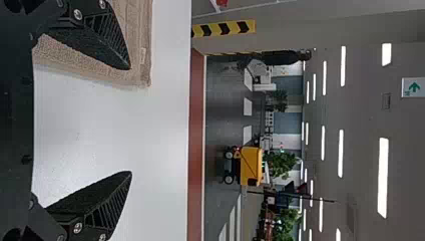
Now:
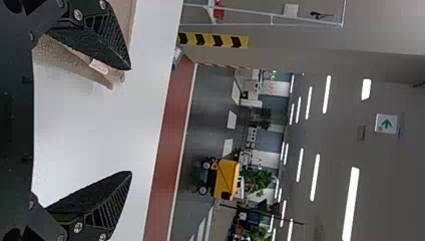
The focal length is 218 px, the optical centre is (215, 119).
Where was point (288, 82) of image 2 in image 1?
[300, 60]
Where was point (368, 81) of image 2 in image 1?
[388, 46]
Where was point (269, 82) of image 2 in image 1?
[280, 64]
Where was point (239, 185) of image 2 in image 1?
[263, 170]
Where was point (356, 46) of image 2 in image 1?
[372, 10]
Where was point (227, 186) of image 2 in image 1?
[252, 172]
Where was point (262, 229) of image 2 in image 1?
[291, 211]
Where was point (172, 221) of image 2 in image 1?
[204, 212]
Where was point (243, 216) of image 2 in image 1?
[271, 200]
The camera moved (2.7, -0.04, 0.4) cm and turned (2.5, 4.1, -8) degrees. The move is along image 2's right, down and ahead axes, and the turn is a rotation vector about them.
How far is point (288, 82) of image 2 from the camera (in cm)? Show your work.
Match in image 1: (300, 60)
Lens distortion: small
With the camera's turn undone = (300, 60) rotated by (-2.5, -4.1, 8) degrees = (288, 82)
Parallax in x = 288 - 288 = 0 px, too small to triangulate
Estimated depth ≈ 1299.3 cm
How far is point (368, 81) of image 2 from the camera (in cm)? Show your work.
Match in image 1: (388, 46)
Lens distortion: small
With the camera's turn undone = (388, 46) rotated by (-2.5, -4.1, 8) degrees = (369, 82)
Parallax in x = 369 - 368 = 1 px, too small to triangulate
Estimated depth ≈ 366.4 cm
